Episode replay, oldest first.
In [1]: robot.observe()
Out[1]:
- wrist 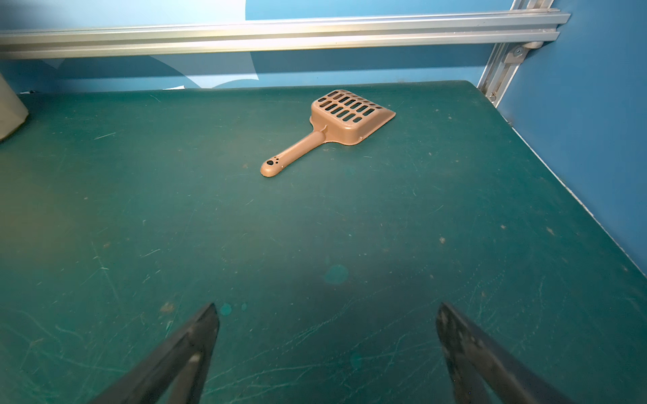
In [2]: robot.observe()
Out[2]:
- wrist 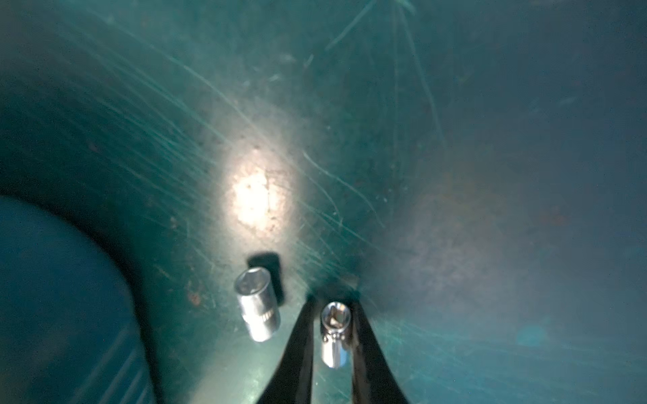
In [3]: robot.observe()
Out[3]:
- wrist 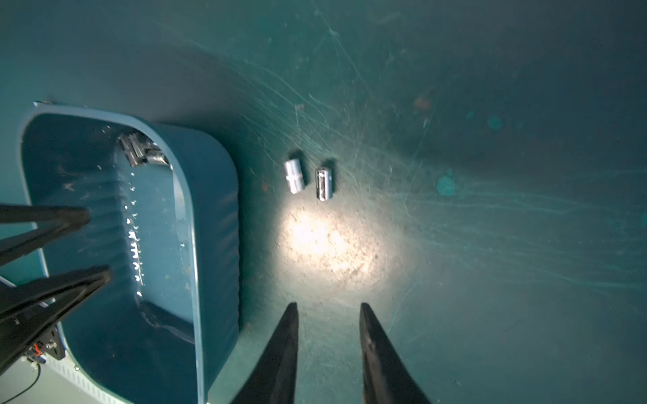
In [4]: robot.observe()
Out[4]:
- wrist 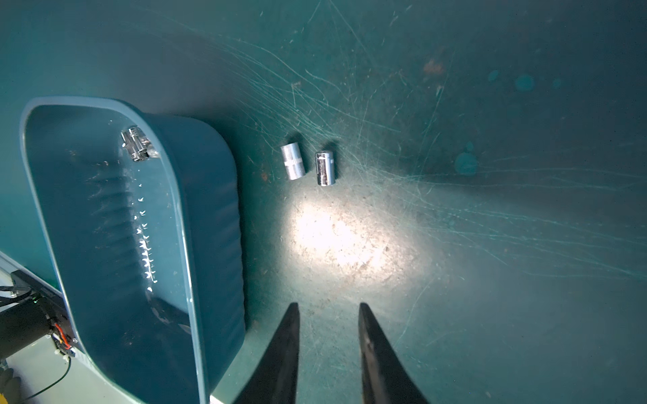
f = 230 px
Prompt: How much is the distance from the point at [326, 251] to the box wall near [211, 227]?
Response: 84mm

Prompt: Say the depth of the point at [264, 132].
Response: 170mm

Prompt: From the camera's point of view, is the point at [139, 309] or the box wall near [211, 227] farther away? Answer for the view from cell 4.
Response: the point at [139, 309]

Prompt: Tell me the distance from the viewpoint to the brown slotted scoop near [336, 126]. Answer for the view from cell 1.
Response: 291mm

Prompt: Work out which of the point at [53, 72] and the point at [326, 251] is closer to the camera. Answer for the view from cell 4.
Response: the point at [326, 251]

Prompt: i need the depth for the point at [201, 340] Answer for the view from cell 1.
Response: 86mm

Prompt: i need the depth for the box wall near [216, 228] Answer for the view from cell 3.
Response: 160mm

